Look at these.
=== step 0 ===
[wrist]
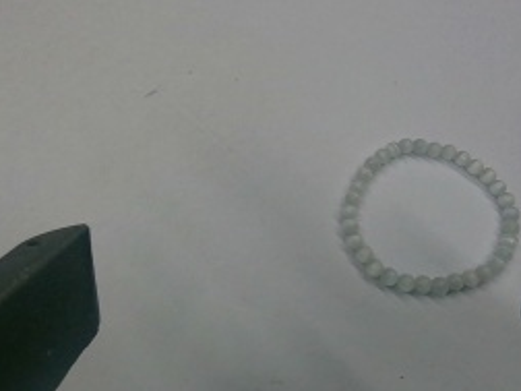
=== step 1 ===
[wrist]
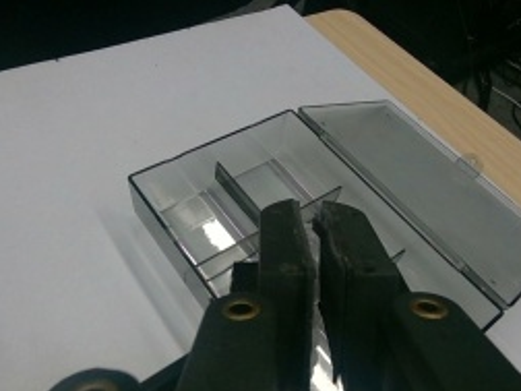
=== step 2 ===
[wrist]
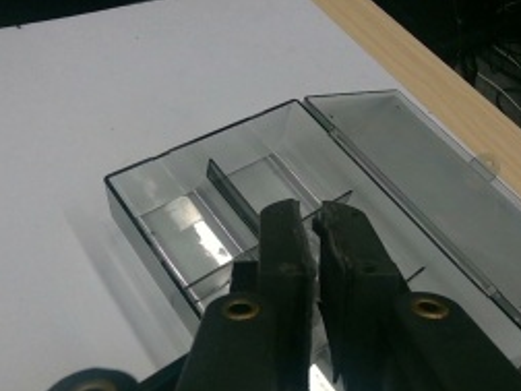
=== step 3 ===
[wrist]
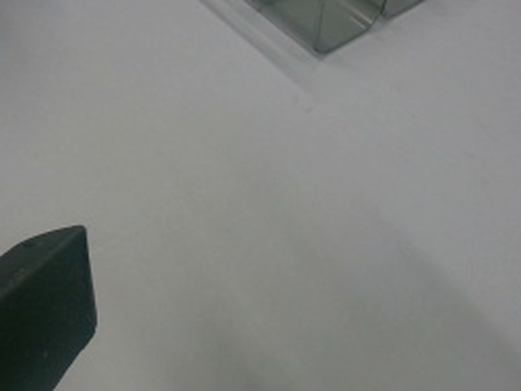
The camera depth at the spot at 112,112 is 252 millimeters.
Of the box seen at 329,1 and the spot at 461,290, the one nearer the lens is the spot at 461,290.
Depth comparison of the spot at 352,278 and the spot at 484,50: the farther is the spot at 484,50.
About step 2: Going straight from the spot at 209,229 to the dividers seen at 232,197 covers 23 millimeters.
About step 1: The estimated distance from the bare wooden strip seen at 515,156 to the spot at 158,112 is 314 millimeters.
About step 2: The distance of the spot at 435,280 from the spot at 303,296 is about 177 millimeters.
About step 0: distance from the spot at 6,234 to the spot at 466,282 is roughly 157 millimeters
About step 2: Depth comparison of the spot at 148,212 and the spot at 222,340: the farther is the spot at 148,212.
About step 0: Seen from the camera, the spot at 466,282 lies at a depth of 151 millimeters.
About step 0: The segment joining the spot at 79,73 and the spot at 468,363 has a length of 182 millimeters.
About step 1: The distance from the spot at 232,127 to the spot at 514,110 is 1410 millimeters.
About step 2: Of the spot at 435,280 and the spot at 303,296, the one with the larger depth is the spot at 435,280.
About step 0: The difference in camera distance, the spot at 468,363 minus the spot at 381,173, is -33 millimeters.
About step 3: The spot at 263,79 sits 269 millimeters from the camera.
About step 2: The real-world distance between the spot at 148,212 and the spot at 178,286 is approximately 79 millimeters.
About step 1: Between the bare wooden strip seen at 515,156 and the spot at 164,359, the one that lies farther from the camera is the bare wooden strip seen at 515,156.
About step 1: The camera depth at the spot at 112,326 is 245 millimeters.
